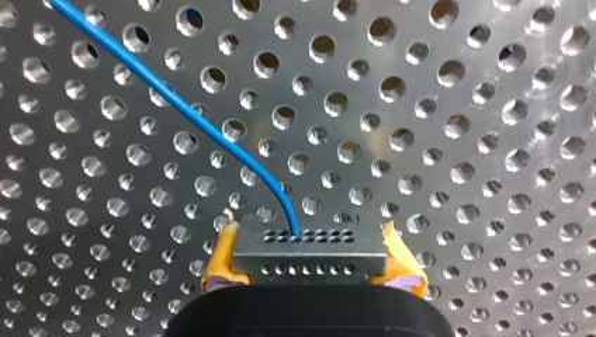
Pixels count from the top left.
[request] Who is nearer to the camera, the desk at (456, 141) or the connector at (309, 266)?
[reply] connector
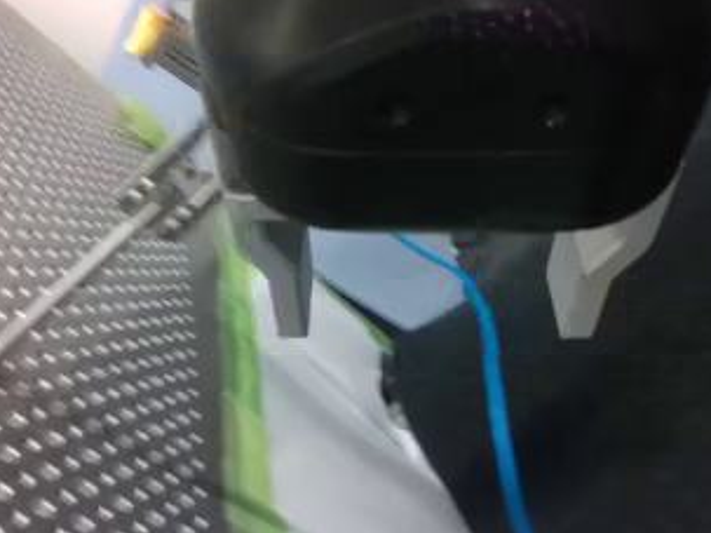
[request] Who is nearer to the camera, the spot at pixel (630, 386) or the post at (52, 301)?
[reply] post at (52, 301)
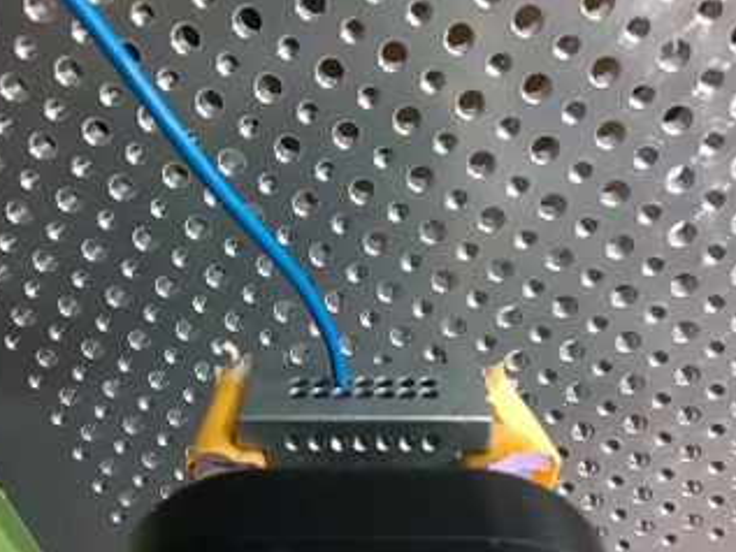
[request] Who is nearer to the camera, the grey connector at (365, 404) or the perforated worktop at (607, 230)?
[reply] grey connector
